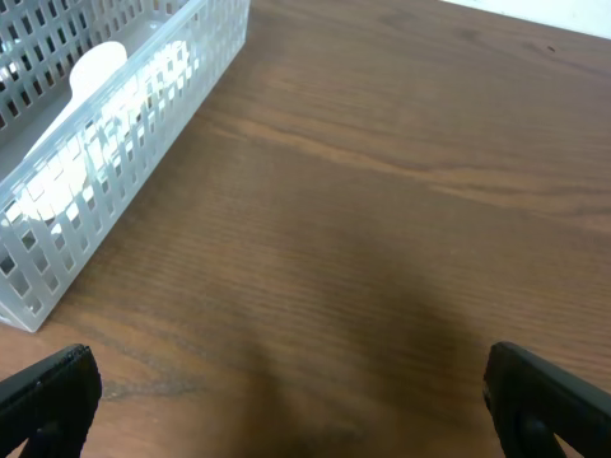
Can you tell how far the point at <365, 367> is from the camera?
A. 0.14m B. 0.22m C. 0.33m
B. 0.22m
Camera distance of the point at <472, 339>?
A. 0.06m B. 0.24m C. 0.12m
B. 0.24m
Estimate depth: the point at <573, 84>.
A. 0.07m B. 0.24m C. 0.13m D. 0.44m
D. 0.44m
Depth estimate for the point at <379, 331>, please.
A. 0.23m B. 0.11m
A. 0.23m
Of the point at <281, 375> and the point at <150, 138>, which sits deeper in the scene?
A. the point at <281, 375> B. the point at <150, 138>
B. the point at <150, 138>
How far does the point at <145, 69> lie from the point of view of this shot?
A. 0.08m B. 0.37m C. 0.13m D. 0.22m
D. 0.22m
